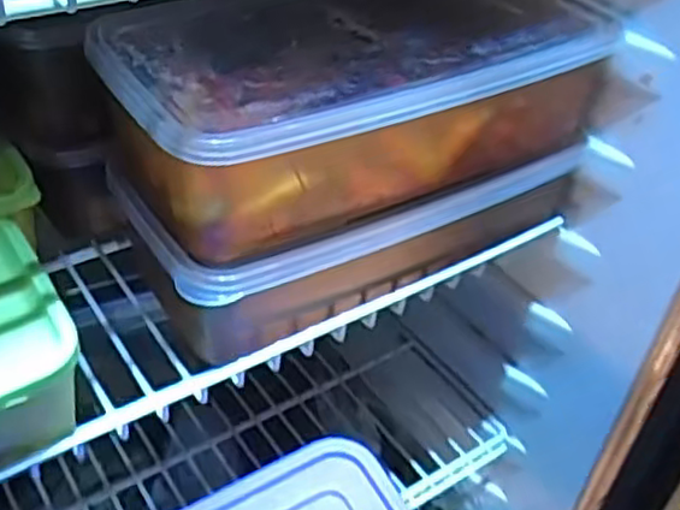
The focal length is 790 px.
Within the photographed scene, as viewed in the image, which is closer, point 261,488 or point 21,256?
point 21,256

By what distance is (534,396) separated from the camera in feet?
1.968

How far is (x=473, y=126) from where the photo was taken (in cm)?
38.8

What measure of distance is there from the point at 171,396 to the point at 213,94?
0.146 metres

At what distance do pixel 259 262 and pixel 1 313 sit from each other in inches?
4.38

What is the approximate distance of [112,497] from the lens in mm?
569

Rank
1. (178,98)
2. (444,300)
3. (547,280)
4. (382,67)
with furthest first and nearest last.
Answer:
(444,300), (547,280), (382,67), (178,98)

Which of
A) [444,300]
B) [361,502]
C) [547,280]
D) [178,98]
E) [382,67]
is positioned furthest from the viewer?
[444,300]

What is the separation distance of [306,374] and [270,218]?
35.2 centimetres

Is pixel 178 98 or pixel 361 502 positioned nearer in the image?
pixel 178 98

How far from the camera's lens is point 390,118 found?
1.098ft

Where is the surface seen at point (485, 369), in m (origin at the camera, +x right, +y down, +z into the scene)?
(0.117, 0.092, 0.647)

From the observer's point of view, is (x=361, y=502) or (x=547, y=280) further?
(x=547, y=280)

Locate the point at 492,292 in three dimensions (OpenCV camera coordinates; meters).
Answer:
(0.114, 0.028, 0.595)

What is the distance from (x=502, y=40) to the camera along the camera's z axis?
1.288 feet

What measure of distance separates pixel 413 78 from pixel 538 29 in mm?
92

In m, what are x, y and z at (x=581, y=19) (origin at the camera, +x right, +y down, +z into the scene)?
(0.128, -0.125, 0.419)

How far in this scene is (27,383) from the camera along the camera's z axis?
0.296 metres

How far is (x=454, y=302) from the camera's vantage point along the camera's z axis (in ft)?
2.161

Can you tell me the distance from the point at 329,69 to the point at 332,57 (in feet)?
0.039

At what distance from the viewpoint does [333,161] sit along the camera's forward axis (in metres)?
0.349

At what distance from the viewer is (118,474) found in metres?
0.582

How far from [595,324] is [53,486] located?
1.291 feet
